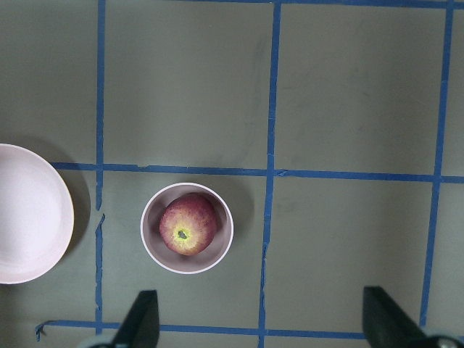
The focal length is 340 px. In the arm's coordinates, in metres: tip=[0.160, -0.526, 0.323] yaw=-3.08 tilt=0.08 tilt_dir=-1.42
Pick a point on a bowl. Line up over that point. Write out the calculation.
Bowl: pixel (176, 262)
Where the gripper would land: (246, 210)
Error right in the image ≈ -0.094 m
Error up in the image ≈ -0.063 m
Image right, in the arm's axes = (cos(yaw), sin(yaw)) = (cos(-3.08), sin(-3.08)) = (-0.998, -0.062)
Image up, in the arm's axes = (-sin(yaw), cos(yaw)) = (0.062, -0.998)
Move = error right · image right + error up · image up = -0.094 · (-0.998, -0.062) + (-0.063) · (0.062, -0.998) = (0.090, 0.069) m
Goal = tip + move = (0.160, -0.526) + (0.090, 0.069) = (0.250, -0.457) m
Distance to move = √(0.090² + 0.069²) = 0.113 m
Lined up to begin with (within 0.02 m)? 0.113 ≥ 0.02, so no
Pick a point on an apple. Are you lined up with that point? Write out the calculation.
Apple: pixel (189, 220)
Where the gripper would land: (246, 210)
Error right in the image ≈ -0.071 m
Error up in the image ≈ -0.003 m
Image right, in the arm's axes = (cos(yaw), sin(yaw)) = (cos(-3.08), sin(-3.08)) = (-0.998, -0.062)
Image up, in the arm's axes = (-sin(yaw), cos(yaw)) = (0.062, -0.998)
Move = error right · image right + error up · image up = -0.071 · (-0.998, -0.062) + (-0.003) · (0.062, -0.998) = (0.071, 0.007) m
Goal = tip + move = (0.160, -0.526) + (0.071, 0.007) = (0.231, -0.519) m
Distance to move = √(0.071² + 0.007²) = 0.071 m
Lined up (within 0.02 m)? 0.071 ≥ 0.02, so no
